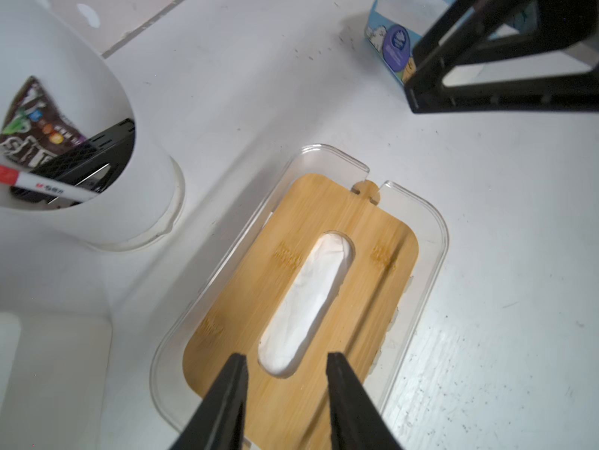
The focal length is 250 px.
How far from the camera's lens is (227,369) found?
0.271 ft

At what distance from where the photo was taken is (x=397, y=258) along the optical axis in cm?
18.4

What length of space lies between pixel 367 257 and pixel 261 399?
0.108m

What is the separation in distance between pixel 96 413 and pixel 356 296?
0.236 metres

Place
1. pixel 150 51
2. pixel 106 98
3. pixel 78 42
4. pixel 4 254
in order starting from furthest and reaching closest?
pixel 150 51, pixel 4 254, pixel 106 98, pixel 78 42

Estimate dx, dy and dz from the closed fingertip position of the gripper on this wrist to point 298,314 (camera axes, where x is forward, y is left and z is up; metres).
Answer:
(0.072, -0.003, -0.006)

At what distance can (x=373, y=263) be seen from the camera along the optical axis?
0.594 feet

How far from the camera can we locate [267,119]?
1.058ft

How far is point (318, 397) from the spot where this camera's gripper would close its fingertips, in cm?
8.0

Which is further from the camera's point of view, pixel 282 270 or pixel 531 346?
pixel 531 346

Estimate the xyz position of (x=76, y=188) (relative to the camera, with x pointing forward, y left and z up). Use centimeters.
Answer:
(18.7, 17.3, 2.7)

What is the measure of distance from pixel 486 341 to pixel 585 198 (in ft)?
0.723

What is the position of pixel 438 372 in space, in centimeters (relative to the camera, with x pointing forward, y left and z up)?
(24.5, -13.0, -13.0)

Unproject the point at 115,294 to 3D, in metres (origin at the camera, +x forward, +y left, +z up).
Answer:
(0.243, 0.183, -0.064)

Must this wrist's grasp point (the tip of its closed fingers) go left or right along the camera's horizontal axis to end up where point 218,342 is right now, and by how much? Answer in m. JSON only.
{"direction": "left", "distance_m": 0.047}

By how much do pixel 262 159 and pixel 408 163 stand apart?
7.08 inches

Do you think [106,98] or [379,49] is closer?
[106,98]

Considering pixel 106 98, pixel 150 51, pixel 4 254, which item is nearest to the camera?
pixel 106 98

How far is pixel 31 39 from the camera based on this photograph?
158 mm

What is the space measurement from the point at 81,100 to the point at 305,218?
8.32 inches

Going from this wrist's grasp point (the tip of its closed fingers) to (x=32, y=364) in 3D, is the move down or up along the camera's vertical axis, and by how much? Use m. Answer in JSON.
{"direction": "down", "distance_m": 0.035}

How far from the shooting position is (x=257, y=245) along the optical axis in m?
0.175

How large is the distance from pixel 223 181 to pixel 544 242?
370 mm

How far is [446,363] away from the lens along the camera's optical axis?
0.248 m

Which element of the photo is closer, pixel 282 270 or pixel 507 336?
pixel 282 270

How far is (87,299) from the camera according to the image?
0.239m

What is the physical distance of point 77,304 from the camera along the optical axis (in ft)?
0.778
